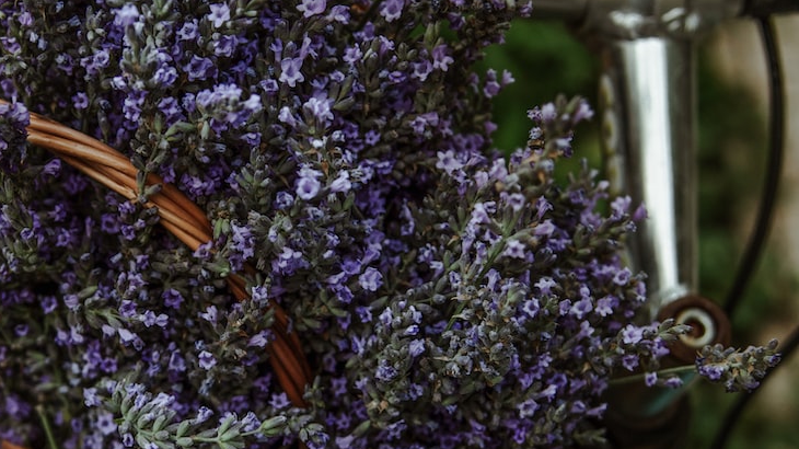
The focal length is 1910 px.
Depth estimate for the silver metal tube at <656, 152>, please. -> The silver metal tube at <656, 152> sits about 92.3 cm away.
